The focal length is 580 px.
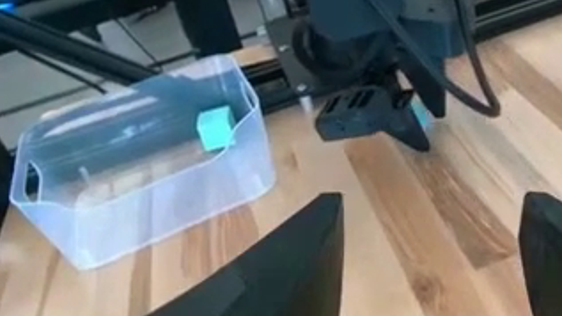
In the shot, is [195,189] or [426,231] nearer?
[426,231]

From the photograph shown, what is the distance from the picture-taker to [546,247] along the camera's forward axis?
0.285 feet

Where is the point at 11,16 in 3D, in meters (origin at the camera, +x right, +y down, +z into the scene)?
(-0.227, -0.122, 0.532)

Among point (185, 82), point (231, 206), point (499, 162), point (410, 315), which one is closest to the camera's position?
point (410, 315)

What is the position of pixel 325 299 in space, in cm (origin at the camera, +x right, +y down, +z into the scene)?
(0.7, 2.2, 9.0)

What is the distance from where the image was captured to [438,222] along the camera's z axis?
41.5 centimetres

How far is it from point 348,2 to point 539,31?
1.130 ft

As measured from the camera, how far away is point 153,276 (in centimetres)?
46.2

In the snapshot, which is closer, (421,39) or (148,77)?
(421,39)

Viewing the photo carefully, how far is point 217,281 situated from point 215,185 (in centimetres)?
41.2

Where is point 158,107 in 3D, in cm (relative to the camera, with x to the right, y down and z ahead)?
(-11.0, -4.8, 55.9)

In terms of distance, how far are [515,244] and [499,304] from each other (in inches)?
2.00

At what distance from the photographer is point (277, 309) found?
0.218 feet

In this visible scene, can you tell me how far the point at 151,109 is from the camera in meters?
0.56

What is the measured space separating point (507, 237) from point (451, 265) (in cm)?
4.5

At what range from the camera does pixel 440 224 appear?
1.359ft

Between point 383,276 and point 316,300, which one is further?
point 383,276

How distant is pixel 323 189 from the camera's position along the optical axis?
1.594 feet

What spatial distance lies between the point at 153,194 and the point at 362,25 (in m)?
0.22

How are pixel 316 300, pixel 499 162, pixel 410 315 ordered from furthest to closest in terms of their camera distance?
pixel 499 162 > pixel 410 315 > pixel 316 300

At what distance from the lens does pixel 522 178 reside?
425mm

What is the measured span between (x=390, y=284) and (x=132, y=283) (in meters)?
0.20

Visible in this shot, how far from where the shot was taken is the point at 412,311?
0.36 metres
